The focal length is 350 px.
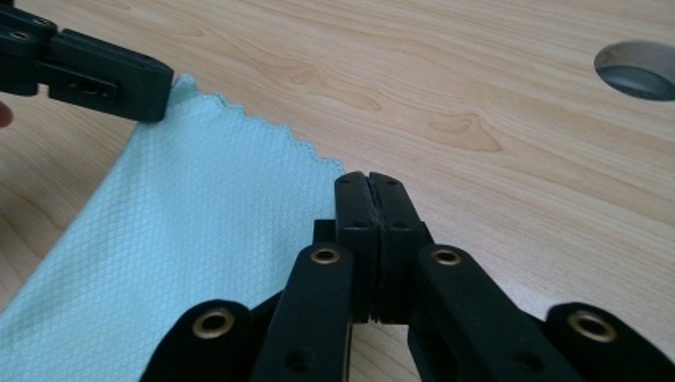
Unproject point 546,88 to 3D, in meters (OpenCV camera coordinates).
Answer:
(0.115, -0.056, 0.189)

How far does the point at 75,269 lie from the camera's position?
123 mm

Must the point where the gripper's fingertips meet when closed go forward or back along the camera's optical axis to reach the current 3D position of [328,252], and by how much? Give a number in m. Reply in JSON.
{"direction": "back", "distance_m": 0.040}

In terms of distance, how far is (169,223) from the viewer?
0.129 m

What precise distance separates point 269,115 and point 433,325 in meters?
0.167

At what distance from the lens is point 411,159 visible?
175 millimetres

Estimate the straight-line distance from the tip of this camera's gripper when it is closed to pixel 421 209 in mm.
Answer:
56

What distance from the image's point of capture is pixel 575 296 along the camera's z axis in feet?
0.428

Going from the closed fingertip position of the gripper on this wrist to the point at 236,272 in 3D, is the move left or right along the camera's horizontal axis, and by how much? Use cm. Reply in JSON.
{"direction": "left", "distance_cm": 4.7}

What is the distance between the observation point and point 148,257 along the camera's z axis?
12.7 centimetres

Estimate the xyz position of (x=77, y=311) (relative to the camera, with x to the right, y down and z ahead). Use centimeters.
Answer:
(-9.2, 4.2, 12.1)

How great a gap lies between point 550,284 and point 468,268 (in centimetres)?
9.0

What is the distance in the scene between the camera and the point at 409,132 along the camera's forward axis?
0.606 ft

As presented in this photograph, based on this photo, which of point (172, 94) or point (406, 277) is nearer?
point (406, 277)

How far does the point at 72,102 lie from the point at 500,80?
0.681 ft

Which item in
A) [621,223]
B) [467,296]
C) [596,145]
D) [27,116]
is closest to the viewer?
[467,296]

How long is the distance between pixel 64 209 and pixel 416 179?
0.624 feet

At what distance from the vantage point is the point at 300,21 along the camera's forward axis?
0.842 feet

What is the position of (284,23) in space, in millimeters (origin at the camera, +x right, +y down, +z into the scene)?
(-40, -126, 259)

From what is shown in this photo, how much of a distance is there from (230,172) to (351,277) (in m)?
0.082

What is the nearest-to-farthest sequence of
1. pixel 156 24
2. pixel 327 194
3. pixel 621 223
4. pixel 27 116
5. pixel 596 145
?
pixel 327 194 → pixel 621 223 → pixel 596 145 → pixel 27 116 → pixel 156 24

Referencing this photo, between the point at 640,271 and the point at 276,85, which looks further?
the point at 276,85

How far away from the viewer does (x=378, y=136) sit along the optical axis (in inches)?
7.35

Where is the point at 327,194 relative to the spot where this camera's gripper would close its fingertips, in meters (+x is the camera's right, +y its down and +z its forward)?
(-0.012, -0.005, 0.006)

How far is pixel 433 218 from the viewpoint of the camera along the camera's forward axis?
0.156m

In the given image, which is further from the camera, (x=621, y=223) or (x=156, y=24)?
(x=156, y=24)

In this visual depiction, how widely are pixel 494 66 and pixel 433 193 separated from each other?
0.098 meters
